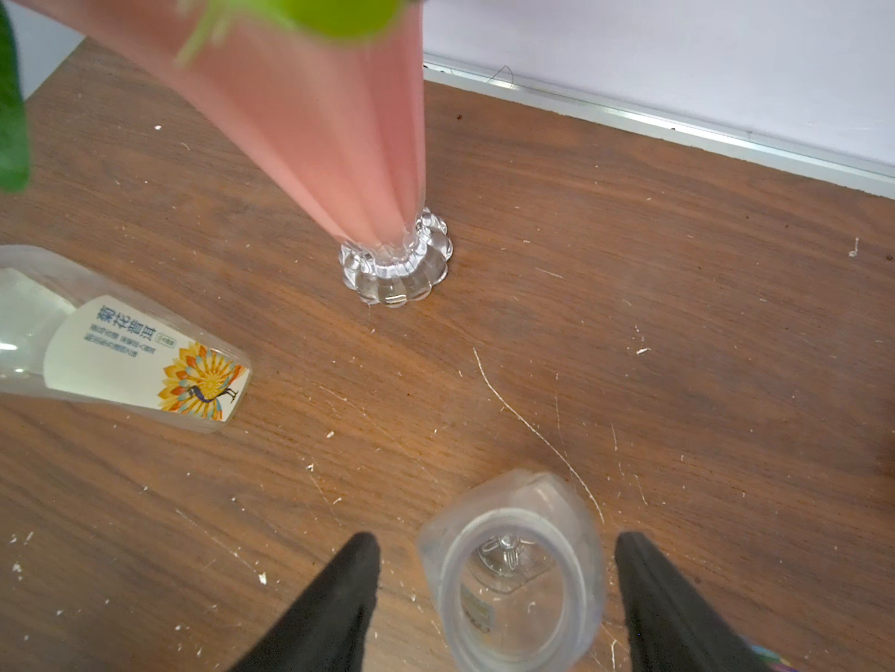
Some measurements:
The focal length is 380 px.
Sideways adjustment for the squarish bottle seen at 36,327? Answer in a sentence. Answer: The lateral move that lines the hand up with the squarish bottle seen at 36,327 is 19.3 cm left.
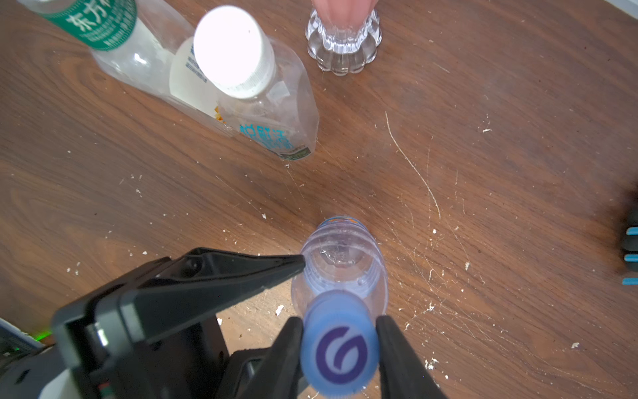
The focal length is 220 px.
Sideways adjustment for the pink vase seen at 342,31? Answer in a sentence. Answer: The lateral move that lines the hand up with the pink vase seen at 342,31 is 1.0 cm right.
